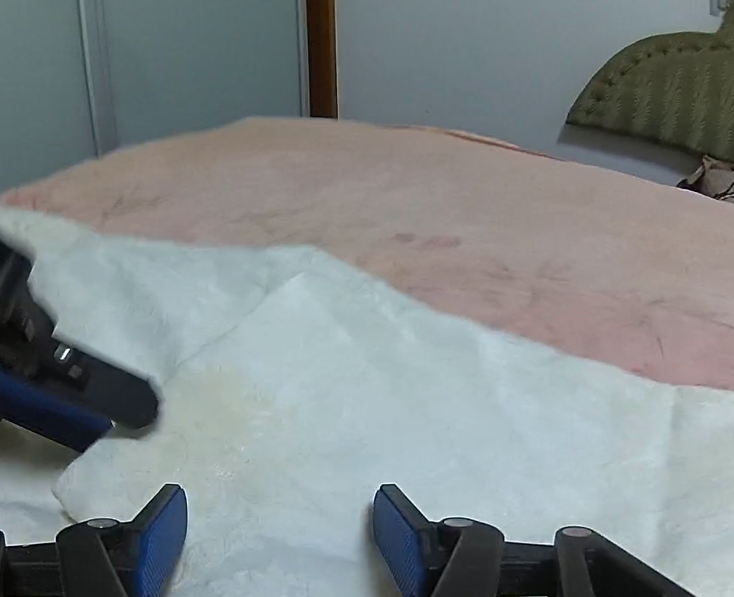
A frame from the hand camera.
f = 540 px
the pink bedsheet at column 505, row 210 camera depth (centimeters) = 49.1
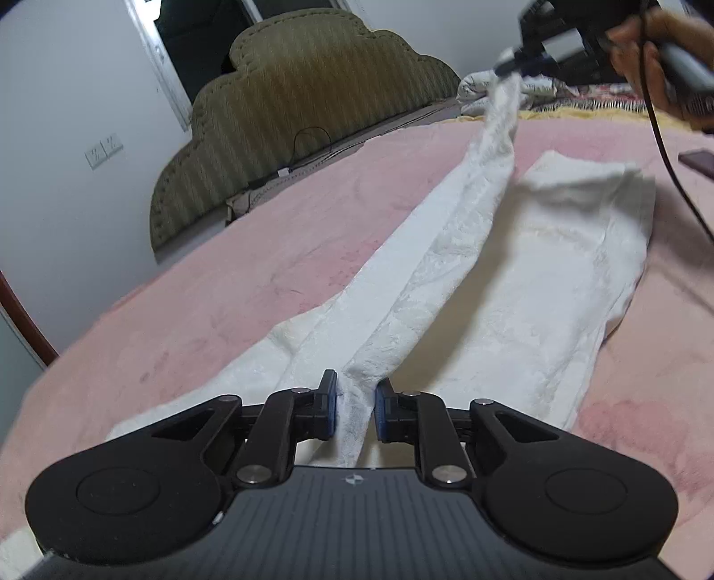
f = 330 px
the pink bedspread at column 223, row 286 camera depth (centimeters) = 42.6
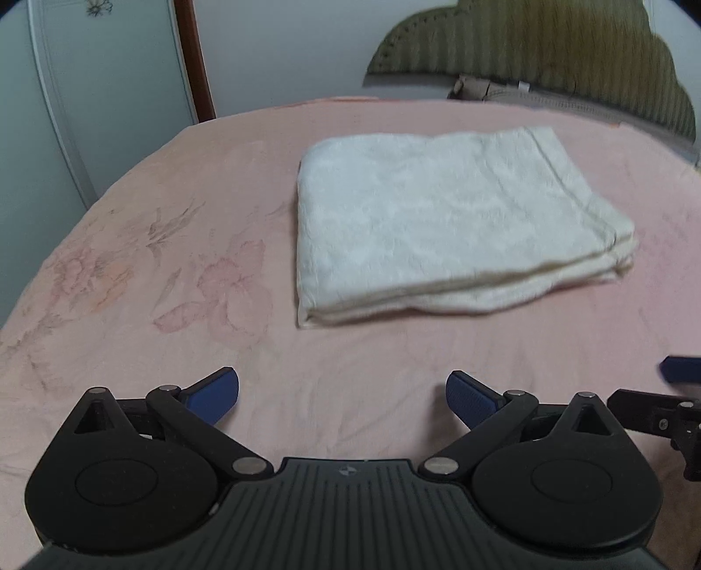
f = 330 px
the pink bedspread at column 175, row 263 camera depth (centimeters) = 24.6
